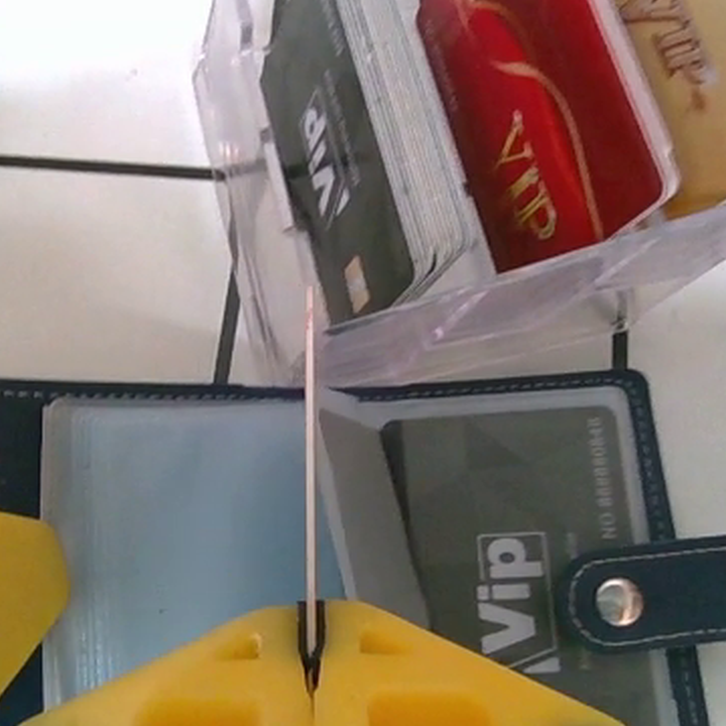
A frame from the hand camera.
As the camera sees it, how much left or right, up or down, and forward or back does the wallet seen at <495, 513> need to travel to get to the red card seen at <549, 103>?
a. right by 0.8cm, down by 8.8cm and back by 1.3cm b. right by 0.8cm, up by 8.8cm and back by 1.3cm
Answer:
b
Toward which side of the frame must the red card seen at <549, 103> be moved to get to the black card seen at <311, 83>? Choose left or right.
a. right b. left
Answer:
b
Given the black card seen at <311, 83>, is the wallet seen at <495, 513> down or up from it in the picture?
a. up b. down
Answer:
b
